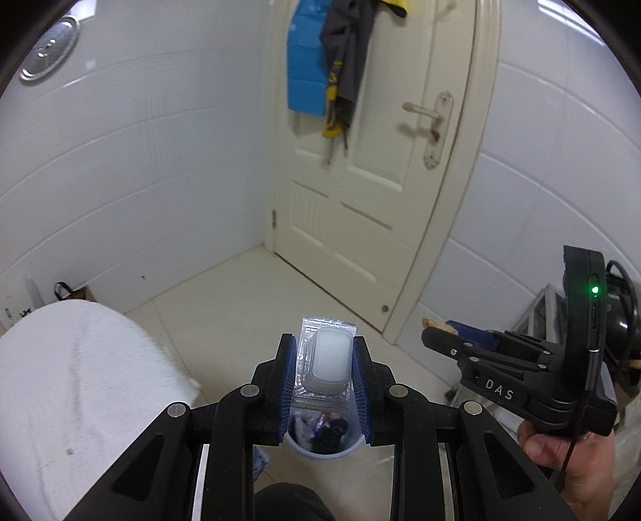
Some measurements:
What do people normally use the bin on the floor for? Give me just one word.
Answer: Trash
Find the depth of the spot at <326, 360>. I need it in inches. Say it as you would aloud.
Answer: four inches
Need depth of the spot at <369, 400> from the camera. I need it in inches. Say it as you would aloud.
Answer: three inches
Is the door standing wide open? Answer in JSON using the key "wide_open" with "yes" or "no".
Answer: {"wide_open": "no"}
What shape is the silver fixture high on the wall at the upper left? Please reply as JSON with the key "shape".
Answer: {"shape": "round"}
